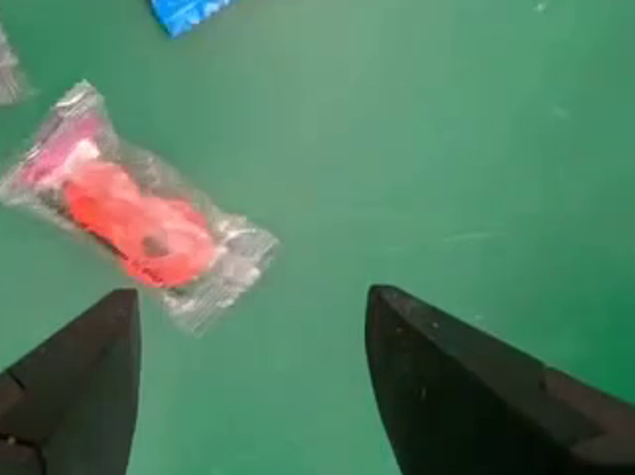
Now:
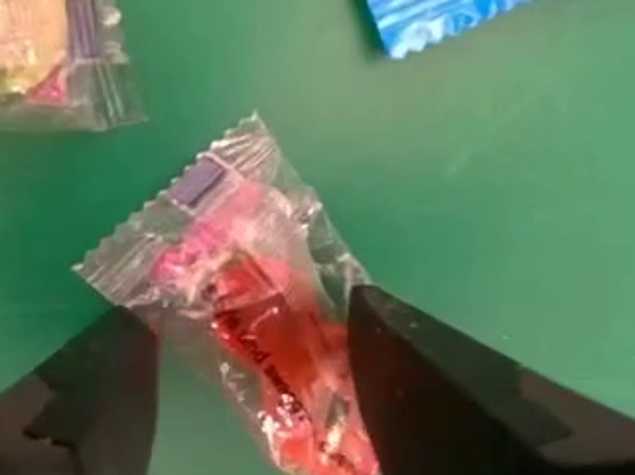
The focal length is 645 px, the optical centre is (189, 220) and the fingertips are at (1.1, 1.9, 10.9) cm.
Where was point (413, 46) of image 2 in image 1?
[184, 28]
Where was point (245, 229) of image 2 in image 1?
[77, 151]
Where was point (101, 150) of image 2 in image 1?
[11, 116]
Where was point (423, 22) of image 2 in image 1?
[187, 14]
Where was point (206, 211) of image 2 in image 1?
[51, 144]
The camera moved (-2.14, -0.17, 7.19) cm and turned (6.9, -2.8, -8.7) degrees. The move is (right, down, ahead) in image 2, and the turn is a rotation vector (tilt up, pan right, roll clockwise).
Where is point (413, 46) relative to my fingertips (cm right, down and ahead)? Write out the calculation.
In image 1: (184, 28)
Lens distortion: small
Without the rotation = (184, 28) rotated by (-6.9, 2.8, 8.7) degrees = (238, 113)
Disparity in x = 238 - 413 = -175 px
Pixels from centre = 238 - 189 = 49 px
Depth = (focal length · move right - pixels from centre · move ahead) / disparity = (645 · (-2.14) - 49 · 7.19) / (-175) = (-1380.3 - 352.31) / (-175) = -1732.61 / (-175) = 9.9 cm
Right of the camera = (x - centre x) · depth / focal length = (413 - 189) · 9.9 / 645 = 3.4 cm
Down from the camera = (y - centre y) · depth / focal length = (46 - 220) · 9.9 / 645 = -2.7 cm
From the fingertips = (right, down, depth) - fingertips = (3.4, -2.7, 9.9) - (1.1, 1.9, 10.9) = (2.3, -4.6, -1.0) cm
If I closed now, would that point be between the fingertips? no
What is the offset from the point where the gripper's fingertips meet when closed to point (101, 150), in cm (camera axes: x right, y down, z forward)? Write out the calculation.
In image 1: (11, 116)
Lens distortion: small
Without the rotation = (11, 116) rotated by (-6.9, 2.8, 8.7) degrees = (58, 172)
Disparity in x = 58 - 101 = -43 px
Pixels from centre = 58 - 189 = -131 px
Depth = (focal length · move right - pixels from centre · move ahead) / disparity = (645 · (-2.14) - (-131) · 7.19) / (-43) = (-1380.3 - (-941.89)) / (-43) = -438.41 / (-43) = 10.2 cm
Right of the camera = (x - centre x) · depth / focal length = (101 - 189) · 10.2 / 645 = -1.4 cm
Down from the camera = (y - centre y) · depth / focal length = (150 - 220) · 10.2 / 645 = -1.1 cm
From the fingertips = (right, down, depth) - fingertips = (-1.4, -1.1, 10.2) - (1.1, 1.9, 10.9) = (-2.5, -3.0, -0.7) cm
If I closed now, would that point be between the fingertips? no
